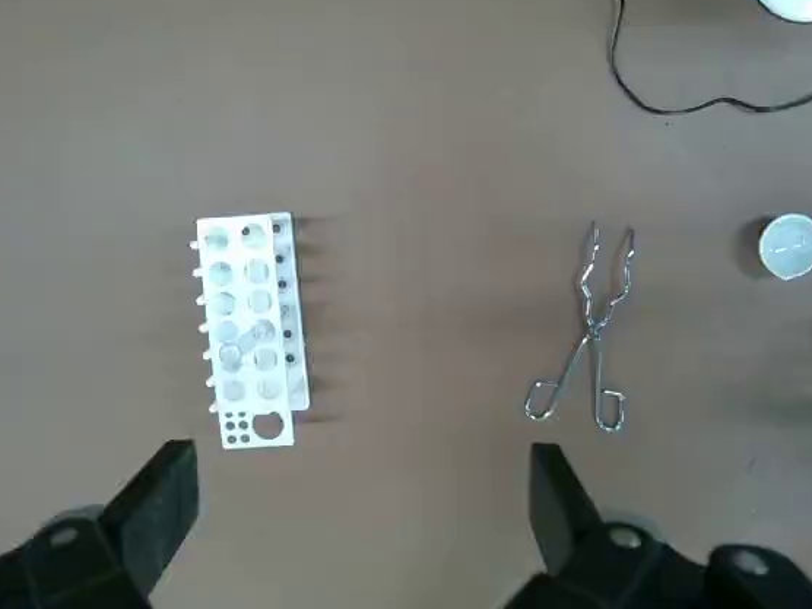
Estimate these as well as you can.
i need the depth for the white test-tube rack at 251,332
Roughly is fine.
531 mm
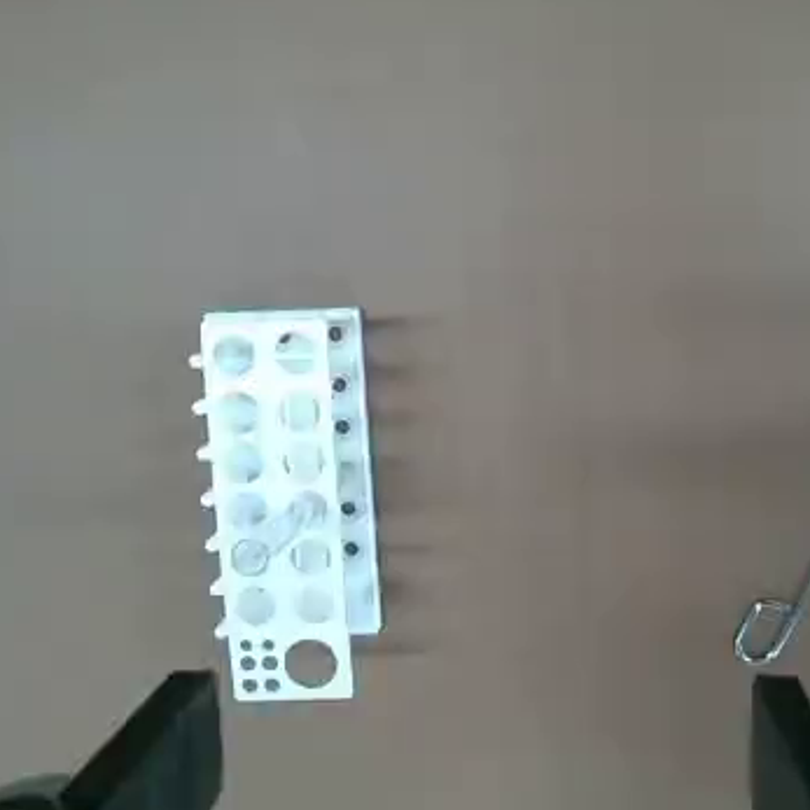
i need the depth for the test-tube rack at 285,503
Roughly is fine.
508 mm
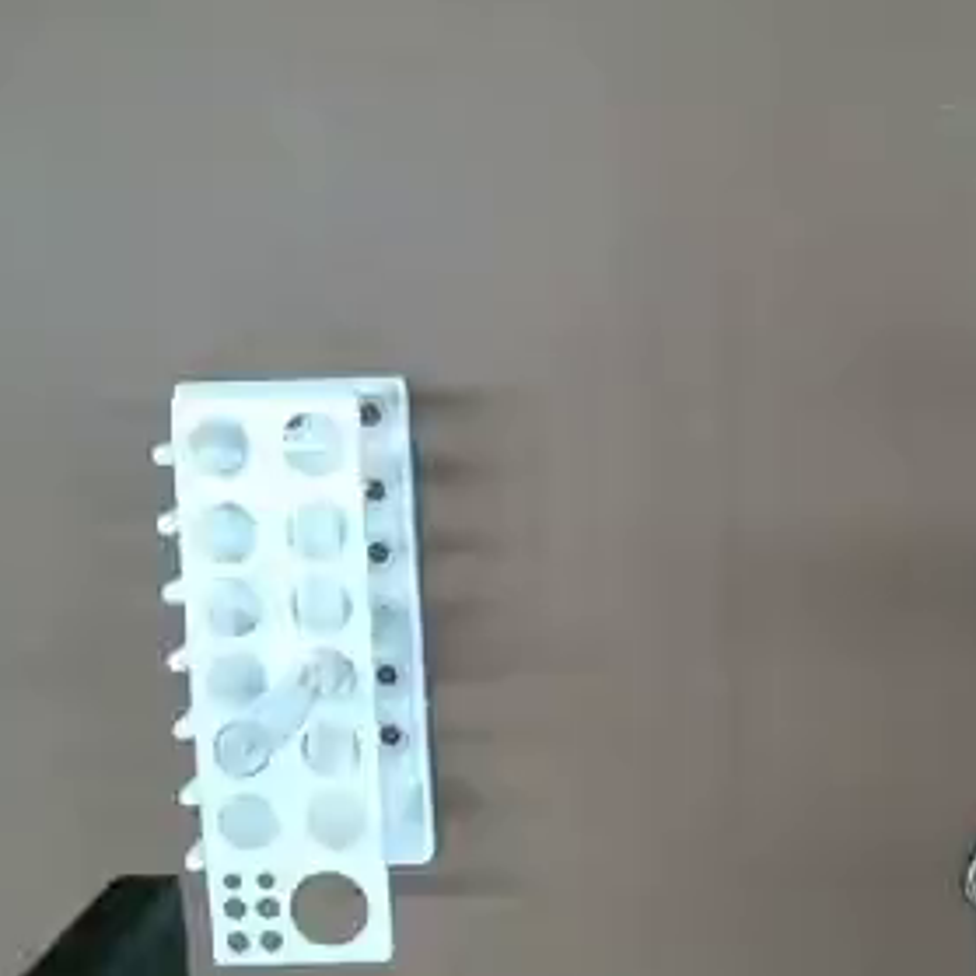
i need the depth for the white test tube rack at 295,669
Roughly is fine.
510 mm
